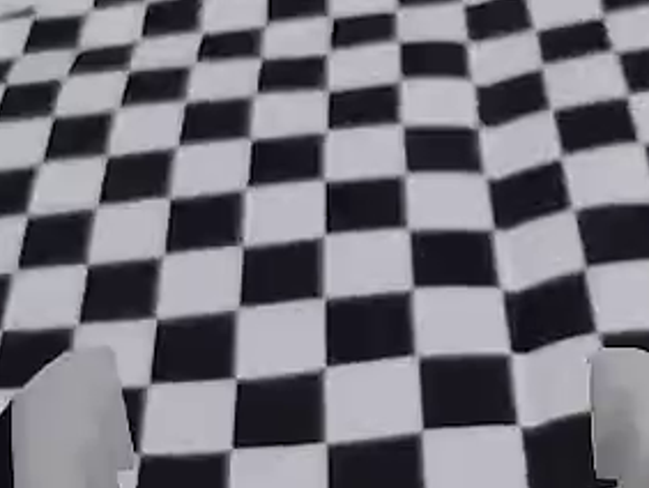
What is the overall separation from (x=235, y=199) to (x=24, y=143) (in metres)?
0.07

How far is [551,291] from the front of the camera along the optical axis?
282 mm

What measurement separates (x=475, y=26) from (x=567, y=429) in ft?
0.51

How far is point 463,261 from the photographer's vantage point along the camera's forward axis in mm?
294

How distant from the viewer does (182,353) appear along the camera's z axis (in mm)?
285

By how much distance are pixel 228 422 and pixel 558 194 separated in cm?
10.0

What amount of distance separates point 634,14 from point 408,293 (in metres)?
0.12

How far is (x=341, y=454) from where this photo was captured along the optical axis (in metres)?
0.26

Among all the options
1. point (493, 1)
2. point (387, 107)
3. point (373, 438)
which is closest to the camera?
point (373, 438)

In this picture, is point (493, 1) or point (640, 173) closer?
point (640, 173)

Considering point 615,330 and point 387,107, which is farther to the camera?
point 387,107

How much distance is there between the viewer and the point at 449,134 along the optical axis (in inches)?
13.02

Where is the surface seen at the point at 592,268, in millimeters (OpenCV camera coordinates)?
(61, 6, 283)

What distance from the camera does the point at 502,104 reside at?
0.34m

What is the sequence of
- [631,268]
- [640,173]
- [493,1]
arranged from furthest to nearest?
[493,1] → [640,173] → [631,268]

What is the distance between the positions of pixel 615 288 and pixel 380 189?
6.7cm

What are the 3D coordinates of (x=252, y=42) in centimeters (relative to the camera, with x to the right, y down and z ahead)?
(-2.2, -6.0, 37.8)

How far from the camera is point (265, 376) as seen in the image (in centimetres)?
27.6

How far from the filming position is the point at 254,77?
36.2 cm

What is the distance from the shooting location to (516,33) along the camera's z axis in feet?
1.19

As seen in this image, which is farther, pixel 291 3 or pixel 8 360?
pixel 291 3

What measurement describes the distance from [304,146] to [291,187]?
0.055ft

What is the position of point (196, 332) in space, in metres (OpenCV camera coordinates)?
(-0.030, 0.021, 0.290)
